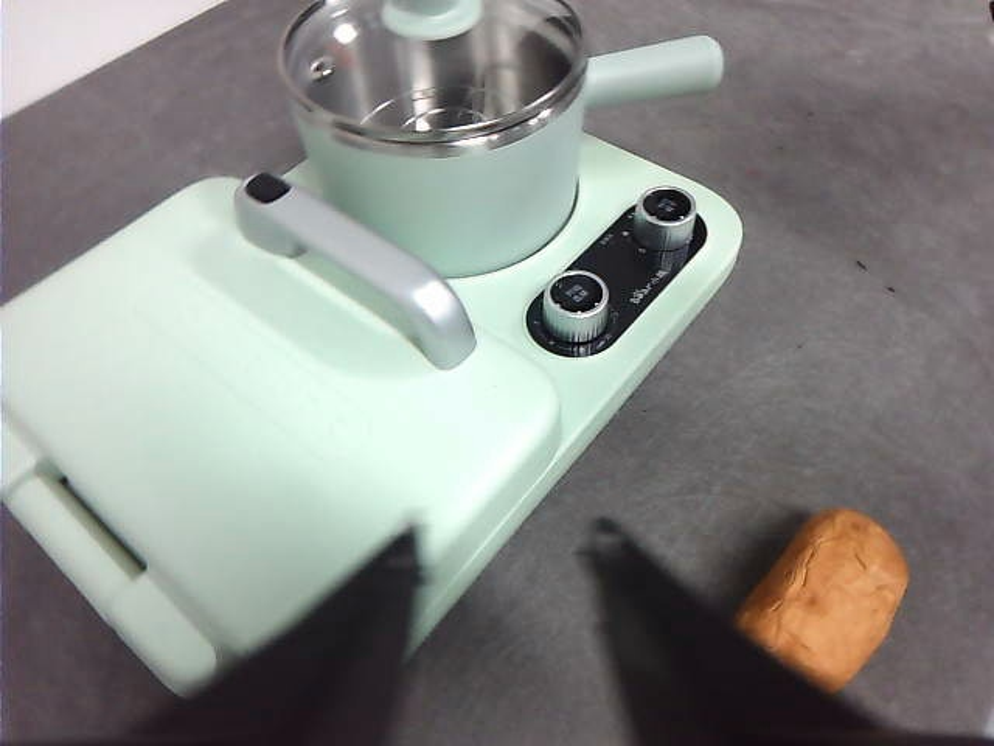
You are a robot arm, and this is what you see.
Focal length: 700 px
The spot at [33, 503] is 7.1 cm above the table.
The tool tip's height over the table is 21.8 cm.
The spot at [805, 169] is 0.0 cm above the table.
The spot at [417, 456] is 8.7 cm above the table.
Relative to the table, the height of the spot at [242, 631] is 8.5 cm.
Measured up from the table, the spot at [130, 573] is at 7.2 cm.
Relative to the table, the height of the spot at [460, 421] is 8.8 cm.
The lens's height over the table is 34.2 cm.
